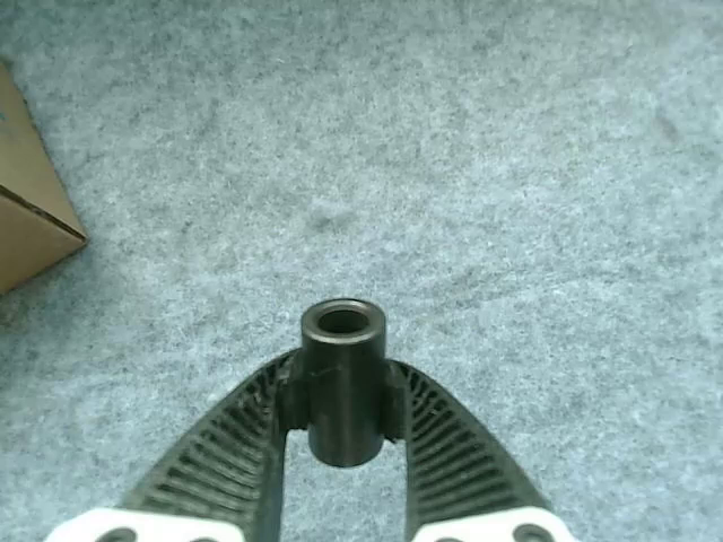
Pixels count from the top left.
Operator: The surface at (206, 435) and the surface at (196, 207): which is further from the camera?
Robot: The surface at (196, 207).
Operator: Which is further off, the smooth dark round sleeve at (342, 358) or the surface at (68, 433)?
Robot: The surface at (68, 433).
Operator: For my depth test, please say which of the surface at (650, 429) and the surface at (554, 204) is the farther object.
Robot: The surface at (554, 204).
Operator: Distance of the surface at (469, 359) from the lens? No need to be exact. Write numbers in words.
Robot: One hundred sixty-eight millimetres.
